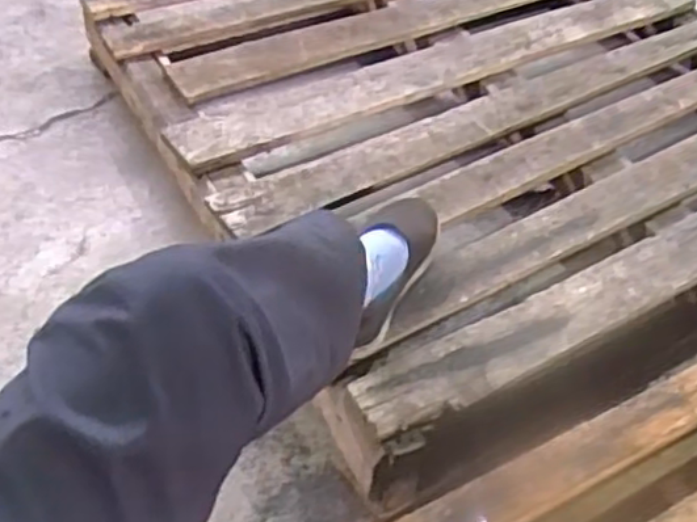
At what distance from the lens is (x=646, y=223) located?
3.360 feet

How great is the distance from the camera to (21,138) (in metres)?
1.32

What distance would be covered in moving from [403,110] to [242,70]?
247 mm

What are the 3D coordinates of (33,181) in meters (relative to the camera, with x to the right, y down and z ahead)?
(-0.454, -0.117, 1.243)

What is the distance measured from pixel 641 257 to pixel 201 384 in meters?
0.65

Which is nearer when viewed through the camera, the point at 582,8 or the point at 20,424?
the point at 20,424

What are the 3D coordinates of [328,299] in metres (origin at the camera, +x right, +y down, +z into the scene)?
(-0.015, 0.029, 0.654)

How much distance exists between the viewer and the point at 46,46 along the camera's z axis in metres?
1.53

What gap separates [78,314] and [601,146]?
32.52 inches

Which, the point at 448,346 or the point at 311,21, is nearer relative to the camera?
the point at 448,346

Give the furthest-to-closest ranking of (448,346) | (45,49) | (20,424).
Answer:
(45,49), (448,346), (20,424)

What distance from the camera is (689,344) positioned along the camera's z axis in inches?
41.10

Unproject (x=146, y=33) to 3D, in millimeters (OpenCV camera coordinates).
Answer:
(-321, -363, 1339)

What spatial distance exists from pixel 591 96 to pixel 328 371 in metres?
0.74

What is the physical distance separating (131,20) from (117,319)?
1042mm

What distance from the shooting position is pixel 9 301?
108.5 cm

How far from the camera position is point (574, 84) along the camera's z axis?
3.990ft

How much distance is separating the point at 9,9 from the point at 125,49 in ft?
1.40

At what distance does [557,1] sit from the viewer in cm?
136.9

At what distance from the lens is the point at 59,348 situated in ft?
1.49

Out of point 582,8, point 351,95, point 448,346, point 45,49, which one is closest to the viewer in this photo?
point 448,346

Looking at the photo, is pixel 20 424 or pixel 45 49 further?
pixel 45 49

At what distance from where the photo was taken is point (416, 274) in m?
0.93
